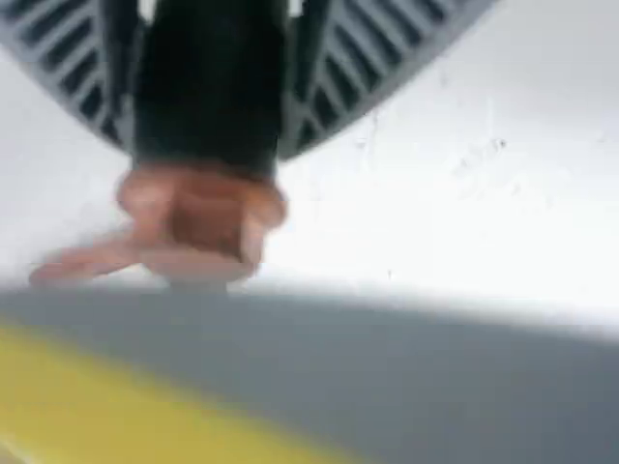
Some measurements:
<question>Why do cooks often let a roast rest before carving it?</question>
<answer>Resting helps the meat hold on to its juices when it is cut.</answer>
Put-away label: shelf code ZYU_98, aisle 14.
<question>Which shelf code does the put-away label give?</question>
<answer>The label gives the shelf code ZYU_98.</answer>
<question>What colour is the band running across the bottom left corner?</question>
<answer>The band in the bottom left corner is yellow.</answer>
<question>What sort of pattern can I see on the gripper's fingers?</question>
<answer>The fingers have a row of slanted ribs with gaps between them.</answer>
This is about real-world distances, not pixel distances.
<question>What distance is there between the spot at pixel (221, 109) and the spot at pixel (100, 81)?</question>
<answer>Roughly 27 millimeters.</answer>
<question>Does the gap between the lens and the spot at pixel (193, 82) exceed 73 millimeters? Yes or no?</question>
<answer>Yes.</answer>
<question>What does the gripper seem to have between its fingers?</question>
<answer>A dark object with an orange-brown end</answer>
